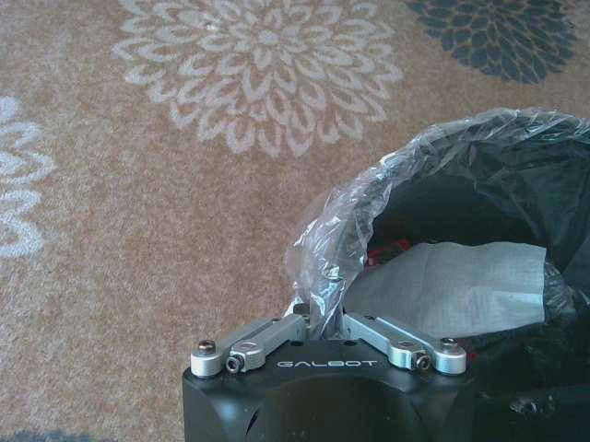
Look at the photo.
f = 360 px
In this image, pixel (452, 94) is behind pixel (120, 249) by roughly 19.5 centimetres.
The estimated distance from pixel (452, 94) to pixel (289, 83) is 28.4 centimetres.
Along the camera's viewing axis, pixel (289, 83) is 55.7 centimetres out.
The real-world distance between pixel (47, 85) and pixel (14, 190) is approximately 15.5 centimetres.
Of pixel (47, 85) and pixel (415, 63), the camera is closer to pixel (47, 85).
The segment joining pixel (158, 420) and pixel (415, 63) has a length of 64.6 centimetres.
Relative to the camera, pixel (14, 190) sits at a depth of 42.2 centimetres.
